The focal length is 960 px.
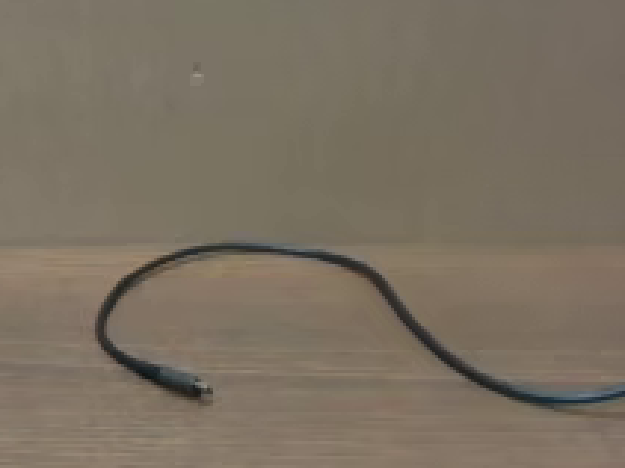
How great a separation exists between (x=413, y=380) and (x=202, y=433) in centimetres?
11.4

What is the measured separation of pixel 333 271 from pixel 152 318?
12.5 cm

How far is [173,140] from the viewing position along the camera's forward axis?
60.8cm

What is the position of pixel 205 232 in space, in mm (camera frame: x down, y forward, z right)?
(-1, 634, -71)

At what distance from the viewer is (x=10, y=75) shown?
578mm

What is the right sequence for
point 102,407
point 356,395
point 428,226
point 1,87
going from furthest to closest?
point 428,226 → point 1,87 → point 356,395 → point 102,407

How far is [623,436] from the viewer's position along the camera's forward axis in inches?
18.24

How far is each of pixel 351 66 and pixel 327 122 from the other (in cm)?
3.6

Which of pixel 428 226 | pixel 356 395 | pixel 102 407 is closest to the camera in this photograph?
pixel 102 407

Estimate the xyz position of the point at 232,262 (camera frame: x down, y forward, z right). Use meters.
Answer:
(0.018, 0.609, -0.051)

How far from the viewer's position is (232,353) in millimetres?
506

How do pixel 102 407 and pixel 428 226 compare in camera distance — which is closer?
pixel 102 407

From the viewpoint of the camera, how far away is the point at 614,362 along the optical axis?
1.725ft

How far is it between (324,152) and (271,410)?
21.6 cm

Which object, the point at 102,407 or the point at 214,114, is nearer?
the point at 102,407

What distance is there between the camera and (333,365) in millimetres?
501

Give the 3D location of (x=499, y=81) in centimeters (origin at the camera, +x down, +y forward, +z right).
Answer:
(-9.0, 62.5, 10.6)

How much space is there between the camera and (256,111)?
24.01 inches

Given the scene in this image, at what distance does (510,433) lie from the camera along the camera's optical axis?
458mm

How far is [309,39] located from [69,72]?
0.146 metres

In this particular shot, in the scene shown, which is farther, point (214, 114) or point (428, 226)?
point (428, 226)

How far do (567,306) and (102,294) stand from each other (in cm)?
26.1

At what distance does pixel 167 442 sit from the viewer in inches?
16.83
